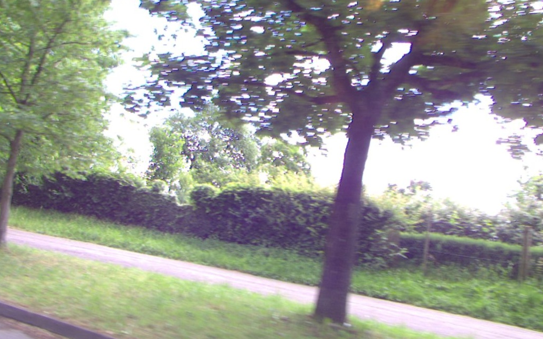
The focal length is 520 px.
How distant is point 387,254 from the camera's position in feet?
45.5

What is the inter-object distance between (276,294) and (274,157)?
1789cm

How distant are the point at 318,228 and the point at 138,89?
358 inches

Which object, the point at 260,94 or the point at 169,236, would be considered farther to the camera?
the point at 169,236

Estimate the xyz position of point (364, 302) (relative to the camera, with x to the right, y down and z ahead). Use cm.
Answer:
(202, 279, 1115)

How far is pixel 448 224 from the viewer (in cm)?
1524

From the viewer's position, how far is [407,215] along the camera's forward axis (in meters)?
16.3

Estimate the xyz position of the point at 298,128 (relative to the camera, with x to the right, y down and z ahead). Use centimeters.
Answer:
(39, -58, 776)

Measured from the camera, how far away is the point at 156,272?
997cm

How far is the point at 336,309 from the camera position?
20.4 ft

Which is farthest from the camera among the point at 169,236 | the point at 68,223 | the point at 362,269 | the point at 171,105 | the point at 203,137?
the point at 203,137

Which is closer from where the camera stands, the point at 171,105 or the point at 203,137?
the point at 171,105

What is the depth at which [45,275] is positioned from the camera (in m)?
7.68

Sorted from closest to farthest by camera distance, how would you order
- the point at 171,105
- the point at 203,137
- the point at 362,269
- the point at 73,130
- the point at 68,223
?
the point at 171,105
the point at 73,130
the point at 362,269
the point at 68,223
the point at 203,137

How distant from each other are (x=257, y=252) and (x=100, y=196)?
8.43 metres

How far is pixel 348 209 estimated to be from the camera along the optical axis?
641 cm

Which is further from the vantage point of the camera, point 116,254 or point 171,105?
point 116,254

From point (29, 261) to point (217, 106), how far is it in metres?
4.29

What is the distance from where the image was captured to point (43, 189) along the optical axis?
2271 cm

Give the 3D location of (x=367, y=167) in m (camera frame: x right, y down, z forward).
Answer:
(1.19, -0.02, 6.52)

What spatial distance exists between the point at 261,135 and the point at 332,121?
8.00ft

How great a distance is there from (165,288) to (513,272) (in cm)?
883

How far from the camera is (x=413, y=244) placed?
45.8ft
